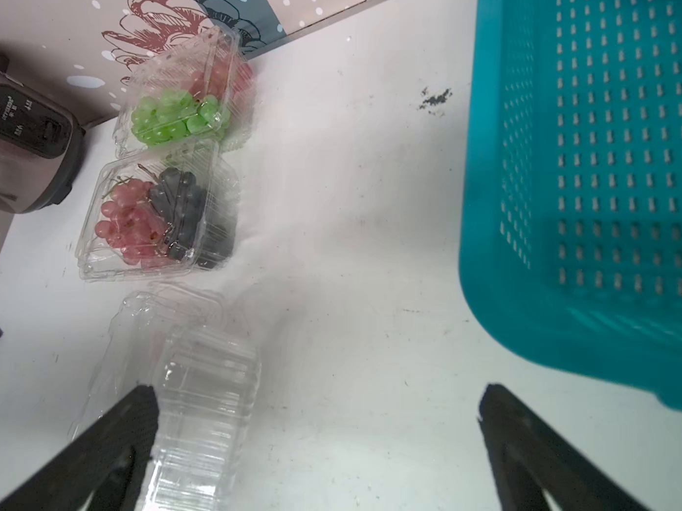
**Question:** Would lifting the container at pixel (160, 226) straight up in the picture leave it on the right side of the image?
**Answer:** no

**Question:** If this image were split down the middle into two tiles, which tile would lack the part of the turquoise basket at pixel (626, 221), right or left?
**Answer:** left

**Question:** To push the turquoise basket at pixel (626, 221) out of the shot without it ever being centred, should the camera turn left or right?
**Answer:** left

